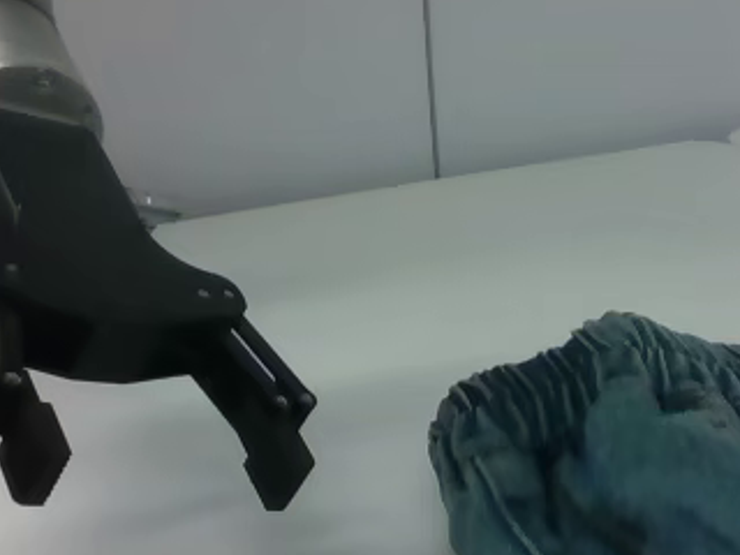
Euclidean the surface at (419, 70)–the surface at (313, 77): 67 millimetres
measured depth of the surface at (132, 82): 806 millimetres
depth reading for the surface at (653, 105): 910 millimetres
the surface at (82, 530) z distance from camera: 494 millimetres
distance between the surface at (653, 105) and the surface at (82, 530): 543 millimetres
